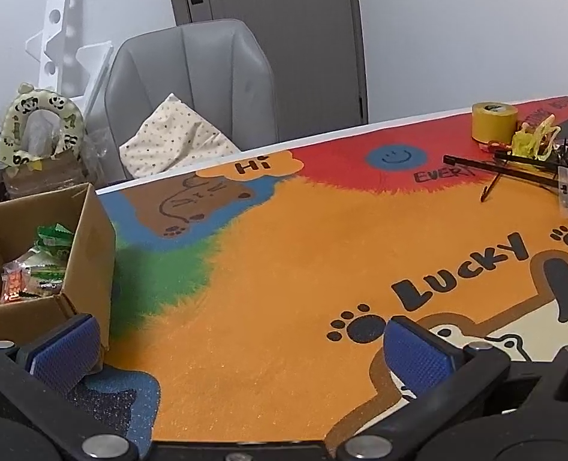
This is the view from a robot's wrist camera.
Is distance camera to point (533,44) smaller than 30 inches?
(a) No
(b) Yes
a
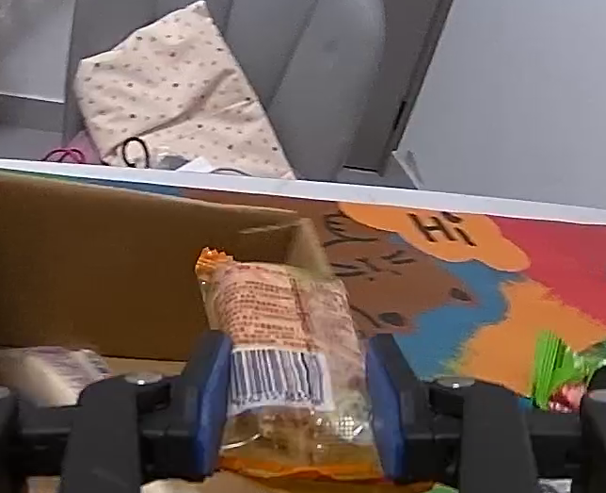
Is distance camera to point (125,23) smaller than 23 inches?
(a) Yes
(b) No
b
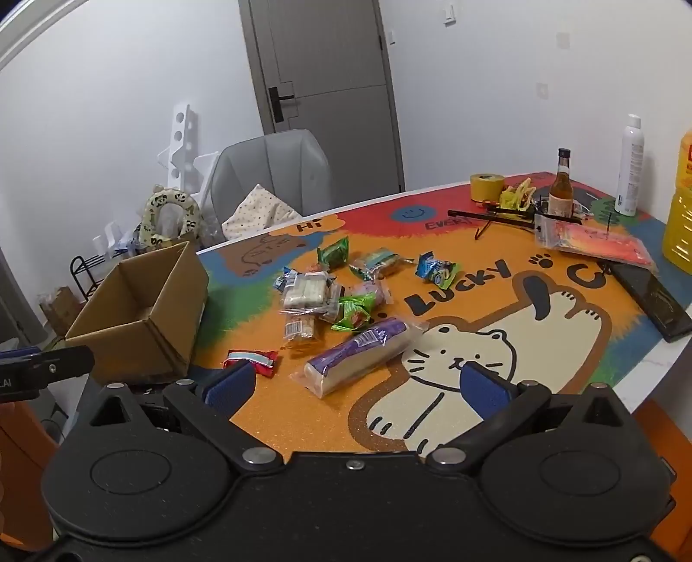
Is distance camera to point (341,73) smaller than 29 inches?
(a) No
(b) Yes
a
